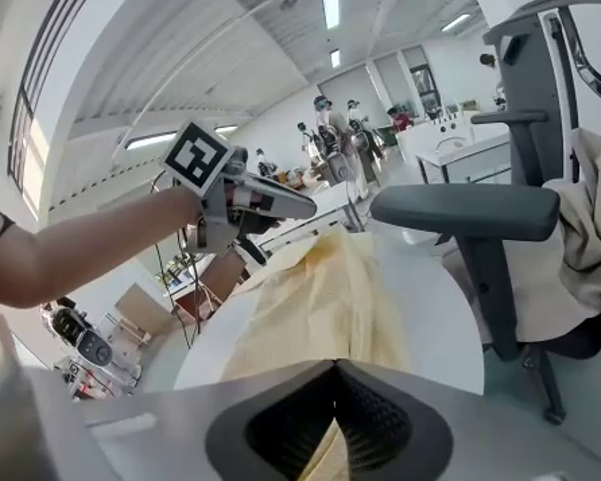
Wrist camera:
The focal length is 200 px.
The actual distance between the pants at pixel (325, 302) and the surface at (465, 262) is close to 21.3 cm.
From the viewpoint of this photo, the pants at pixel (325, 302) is 26.5 cm away.
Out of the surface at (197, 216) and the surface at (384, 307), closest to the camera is the surface at (384, 307).
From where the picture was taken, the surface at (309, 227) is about 132.9 cm away.
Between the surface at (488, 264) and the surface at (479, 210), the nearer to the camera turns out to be the surface at (479, 210).
